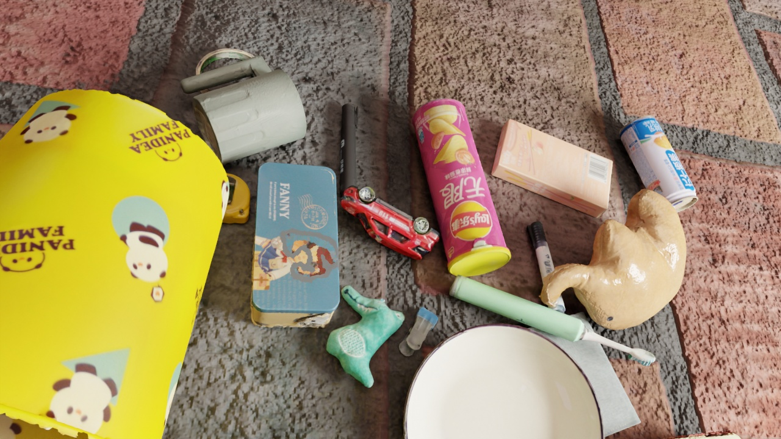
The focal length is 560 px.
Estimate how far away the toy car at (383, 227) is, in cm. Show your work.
Opposite edges: (341, 195), (433, 247)
Actual size across the view ~ 11.9 cm
Size in the image = sqrt((433 - 341)**2 + (247 - 195)**2) = 106 px
Distance from the camera = focal length * actual size / size in the image = 560 * 11.9 / 106 = 62.9 cm
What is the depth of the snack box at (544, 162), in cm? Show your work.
Opposite edges: (497, 145), (610, 191)
Actual size across the view ~ 16.2 cm
Size in the image = sqrt((610 - 497)**2 + (191 - 145)**2) = 122 px
Distance from the camera = focal length * actual size / size in the image = 560 * 16.2 / 122 = 74.4 cm
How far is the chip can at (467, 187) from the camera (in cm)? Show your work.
Opposite edges: (428, 102), (482, 274)
Actual size across the view ~ 21.6 cm
Size in the image = sqrt((482 - 428)**2 + (274 - 102)**2) = 180 px
Distance from the camera = focal length * actual size / size in the image = 560 * 21.6 / 180 = 67.2 cm
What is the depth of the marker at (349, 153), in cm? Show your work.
Opposite edges: (348, 103), (348, 188)
Actual size across the view ~ 10.4 cm
Size in the image = 188 - 103 = 85 px
Distance from the camera = focal length * actual size / size in the image = 560 * 10.4 / 85 = 68.5 cm
